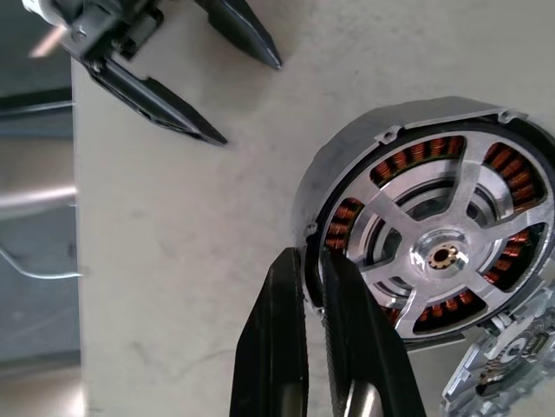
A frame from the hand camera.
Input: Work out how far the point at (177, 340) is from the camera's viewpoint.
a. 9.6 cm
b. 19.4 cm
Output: b
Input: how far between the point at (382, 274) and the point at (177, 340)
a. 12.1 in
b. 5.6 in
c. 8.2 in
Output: b
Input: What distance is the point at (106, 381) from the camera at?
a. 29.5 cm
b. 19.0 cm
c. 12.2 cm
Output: b
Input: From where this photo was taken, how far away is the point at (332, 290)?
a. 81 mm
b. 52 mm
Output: a
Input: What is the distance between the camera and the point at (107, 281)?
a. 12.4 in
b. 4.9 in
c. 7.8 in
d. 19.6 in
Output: c
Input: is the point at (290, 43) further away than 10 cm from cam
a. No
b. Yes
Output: b
